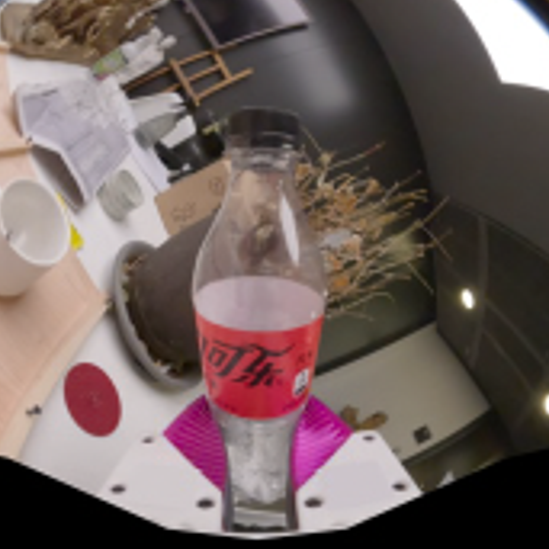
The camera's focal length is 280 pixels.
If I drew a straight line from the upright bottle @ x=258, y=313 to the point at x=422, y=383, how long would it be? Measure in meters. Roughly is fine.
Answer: 3.88 meters
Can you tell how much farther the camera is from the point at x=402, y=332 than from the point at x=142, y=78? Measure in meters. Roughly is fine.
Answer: 2.03 meters
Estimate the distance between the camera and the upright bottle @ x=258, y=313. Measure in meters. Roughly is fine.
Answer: 0.09 meters
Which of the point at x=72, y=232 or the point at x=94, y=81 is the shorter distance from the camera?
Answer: the point at x=72, y=232
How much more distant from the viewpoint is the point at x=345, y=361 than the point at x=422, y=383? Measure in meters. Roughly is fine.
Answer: 0.71 meters
